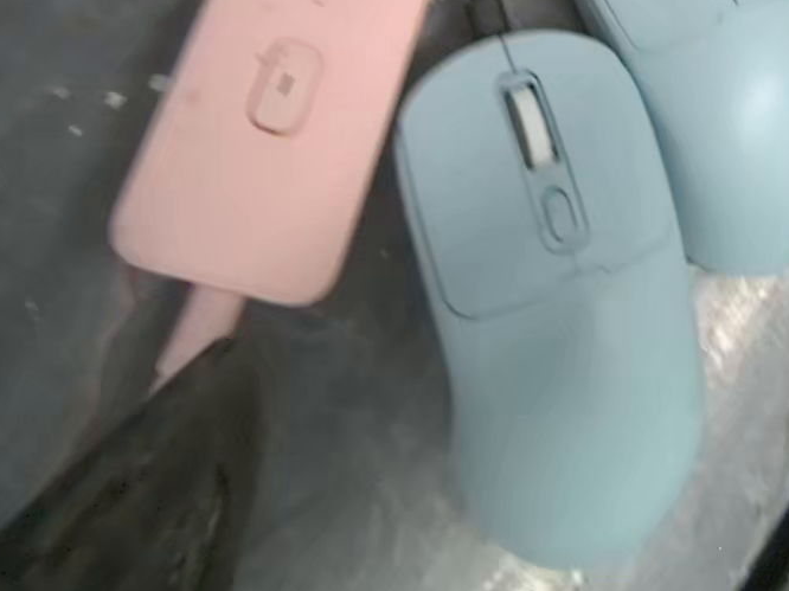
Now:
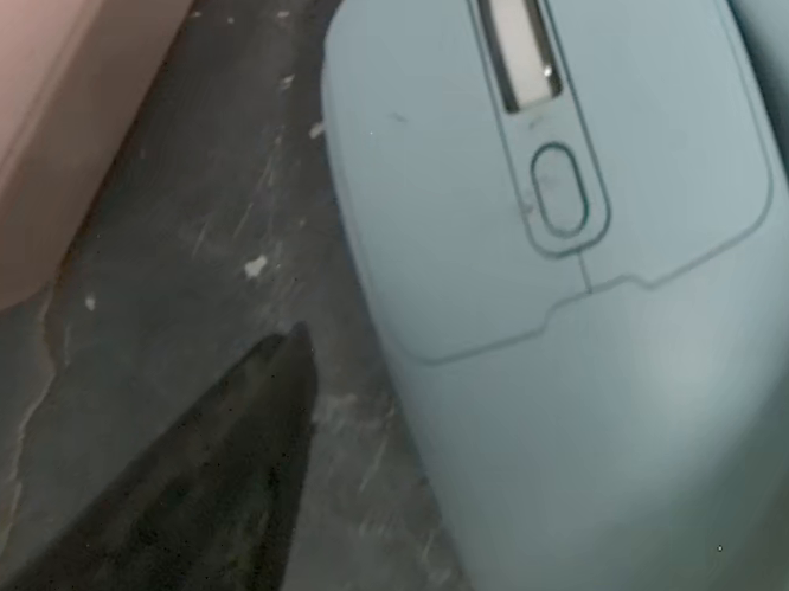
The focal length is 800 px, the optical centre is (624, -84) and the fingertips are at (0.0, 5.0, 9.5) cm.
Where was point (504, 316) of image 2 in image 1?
[522, 289]
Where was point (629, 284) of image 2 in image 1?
[599, 270]
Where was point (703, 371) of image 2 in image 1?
[635, 323]
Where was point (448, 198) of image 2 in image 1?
[488, 218]
